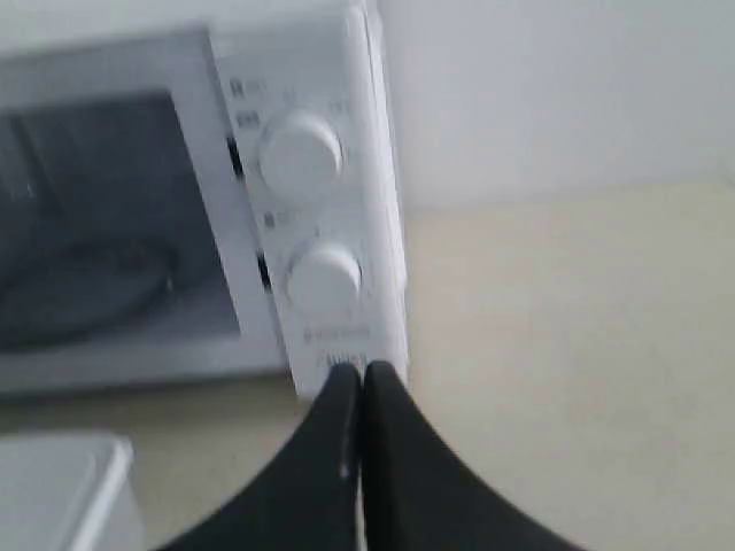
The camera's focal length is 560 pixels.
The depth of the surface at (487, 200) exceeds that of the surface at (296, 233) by 35.2 cm.
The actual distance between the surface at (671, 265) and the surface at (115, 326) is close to 47.9 cm.
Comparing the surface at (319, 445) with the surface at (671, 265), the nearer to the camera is the surface at (319, 445).
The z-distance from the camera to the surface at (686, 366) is 40.2 cm.
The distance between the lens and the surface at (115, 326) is 45.0 cm.
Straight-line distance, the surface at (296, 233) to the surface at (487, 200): 40.3 cm.
